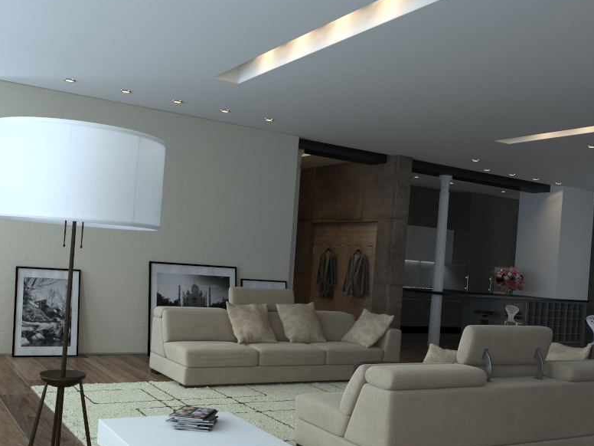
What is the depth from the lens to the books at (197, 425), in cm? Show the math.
Edge pixels: (173, 426), (214, 425)
True span parallel to the image plane ≈ 25.6 cm
Span in the image = √((214 - 173)² + (426 - 425)²) = 41 px
Focal length ≈ 680 px
Depth = focal length × true span / span in the image = 680 × 25.6 / 41 = 424.6 cm
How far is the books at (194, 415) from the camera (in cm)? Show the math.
Edge pixels: (170, 414), (216, 414)
True span parallel to the image plane ≈ 29.0 cm
Span in the image = 216 - 170 = 46 px
Depth = focal length × true span / span in the image = 680 × 29.0 / 46 = 428.7 cm
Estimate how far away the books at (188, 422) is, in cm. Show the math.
Edge pixels: (165, 421), (216, 421)
True span parallel to the image plane ≈ 32.4 cm
Span in the image = 216 - 165 = 51 px
Depth = focal length × true span / span in the image = 680 × 32.4 / 51 = 432.0 cm
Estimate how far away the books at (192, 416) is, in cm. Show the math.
Edge pixels: (169, 414), (215, 414)
True span parallel to the image plane ≈ 29.2 cm
Span in the image = 215 - 169 = 46 px
Depth = focal length × true span / span in the image = 680 × 29.2 / 46 = 431.7 cm
